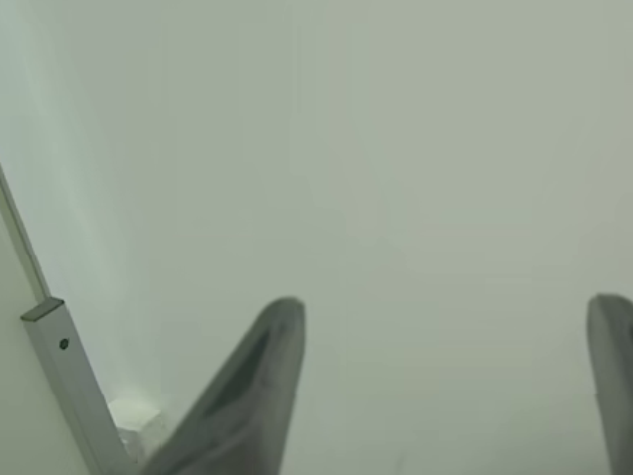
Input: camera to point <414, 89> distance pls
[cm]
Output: 54.1 centimetres
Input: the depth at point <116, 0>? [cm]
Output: 67.3 centimetres
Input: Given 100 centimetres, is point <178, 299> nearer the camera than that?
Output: yes
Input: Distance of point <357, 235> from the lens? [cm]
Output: 62.0 centimetres
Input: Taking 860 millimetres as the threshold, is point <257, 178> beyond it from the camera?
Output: no
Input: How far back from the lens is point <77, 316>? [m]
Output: 0.878 metres
